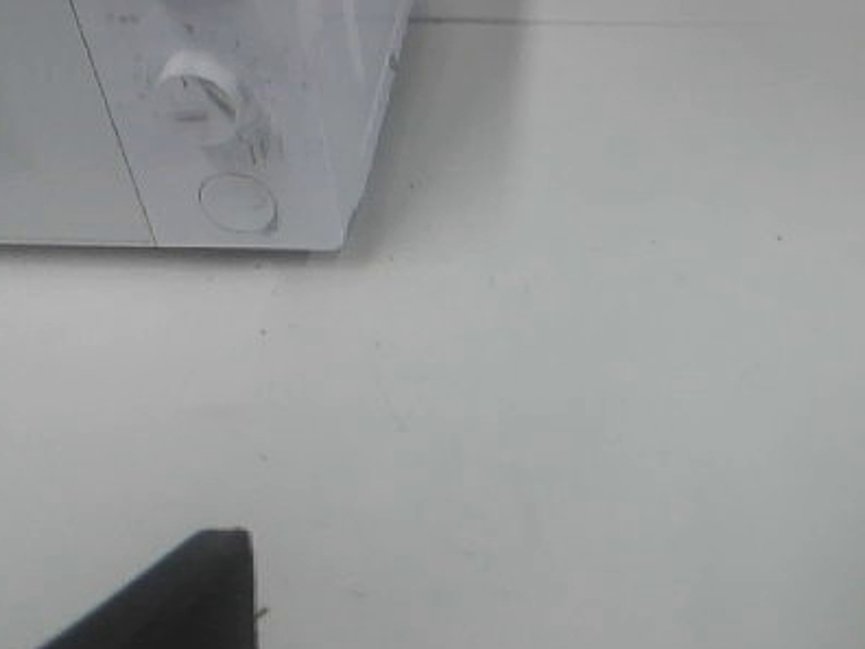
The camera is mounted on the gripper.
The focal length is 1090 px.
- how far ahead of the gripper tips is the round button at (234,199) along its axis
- 40.8 centimeters
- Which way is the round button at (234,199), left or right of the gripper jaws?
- left
